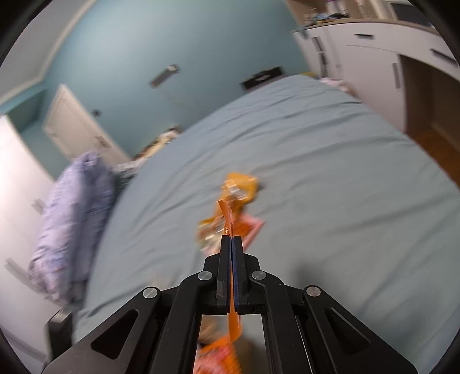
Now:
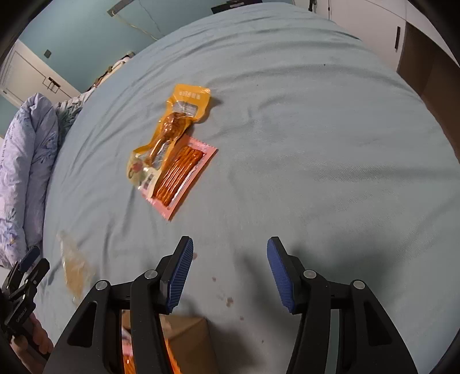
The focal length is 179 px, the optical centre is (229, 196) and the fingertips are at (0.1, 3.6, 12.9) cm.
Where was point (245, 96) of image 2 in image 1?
[281, 181]
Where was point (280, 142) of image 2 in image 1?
[306, 213]
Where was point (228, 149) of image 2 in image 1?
[271, 221]
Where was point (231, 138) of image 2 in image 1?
[273, 213]
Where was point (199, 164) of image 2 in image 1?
[252, 232]
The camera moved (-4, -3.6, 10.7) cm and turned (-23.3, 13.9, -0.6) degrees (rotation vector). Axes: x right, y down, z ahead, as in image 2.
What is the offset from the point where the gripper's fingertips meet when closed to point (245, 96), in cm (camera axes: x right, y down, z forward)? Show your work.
Same point in image 1: (281, 181)
Lens distortion: too large to triangulate
Depth by eye ≈ 26.0 cm
Right of the camera ≈ 2.7 cm
Down from the camera ≈ -16.4 cm
Offset = (right, down, depth) − fingertips = (2.7, -16.4, 26.0) − (0.1, 3.6, 12.9) = (2.6, -20.0, 13.1) cm
Would closing now pinch that exact spot? no
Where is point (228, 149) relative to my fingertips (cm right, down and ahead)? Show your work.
Same point in image 1: (271, 221)
Lens distortion: small
Without the rotation = (271, 221) rotated by (23.3, -13.9, 0.6) degrees = (227, 147)
Disparity in y = 147 − 149 = -2 px, too small to triangulate
Depth by eye ≈ 23.8 cm
Right of the camera ≈ -0.2 cm
Down from the camera ≈ -6.4 cm
Offset = (right, down, depth) − fingertips = (-0.2, -6.4, 23.8) − (0.1, 3.6, 12.9) = (-0.3, -10.0, 10.9) cm
Would closing now pinch that exact spot? no
